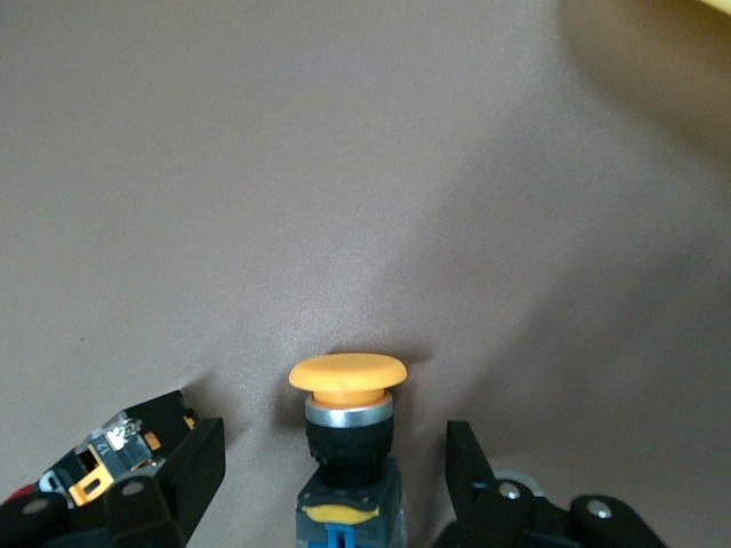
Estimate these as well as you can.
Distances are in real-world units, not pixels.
Pixel (x=559, y=359) and pixel (x=371, y=258) are 0.08 meters apart.
Of pixel (x=257, y=420) and pixel (x=559, y=359), the one nearer the lens is pixel (x=559, y=359).
In the depth comparison of pixel (x=468, y=312) and pixel (x=61, y=101), the closer one is pixel (x=468, y=312).
The depth of pixel (x=265, y=501) is 0.18 meters.
In this image, the depth of pixel (x=486, y=452) is roughly 0.16 meters.
The camera's distance to pixel (x=371, y=258) comes out to 0.17 meters.
